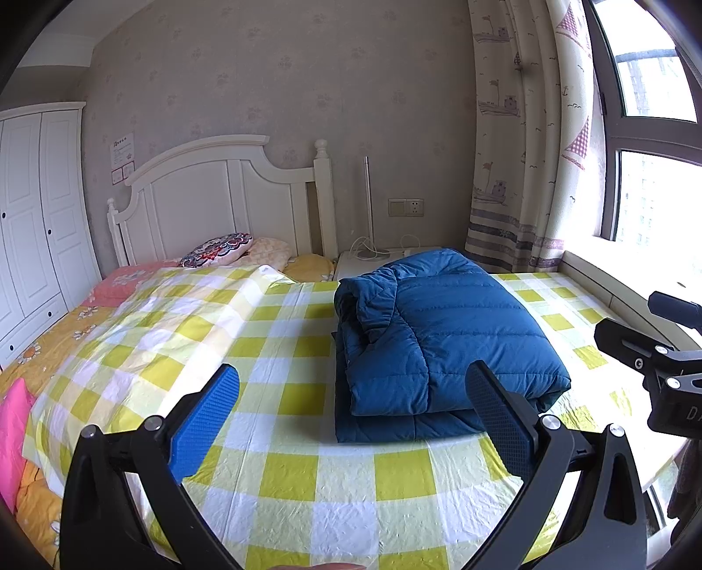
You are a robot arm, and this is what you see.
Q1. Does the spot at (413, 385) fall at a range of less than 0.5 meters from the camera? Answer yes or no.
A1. Yes.

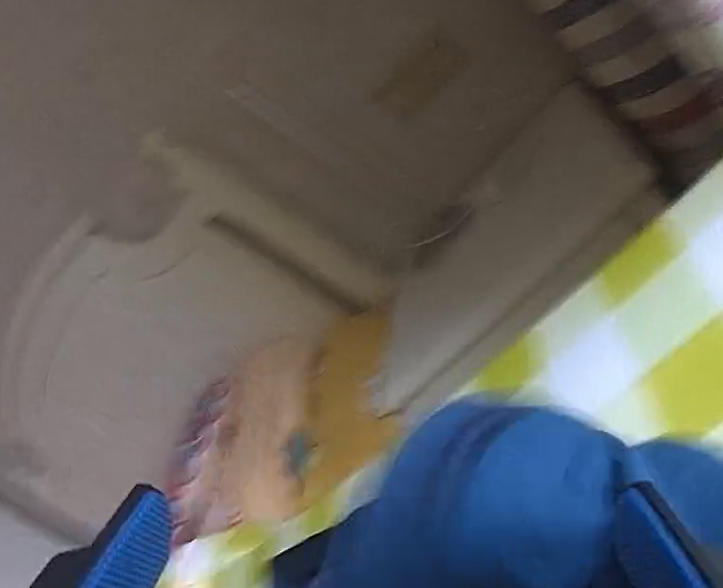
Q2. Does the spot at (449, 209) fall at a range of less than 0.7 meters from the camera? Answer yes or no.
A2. No.

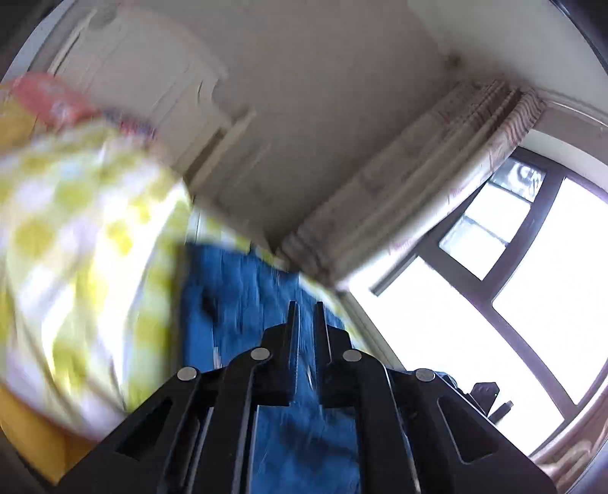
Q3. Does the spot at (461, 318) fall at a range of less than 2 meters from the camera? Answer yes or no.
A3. Yes.

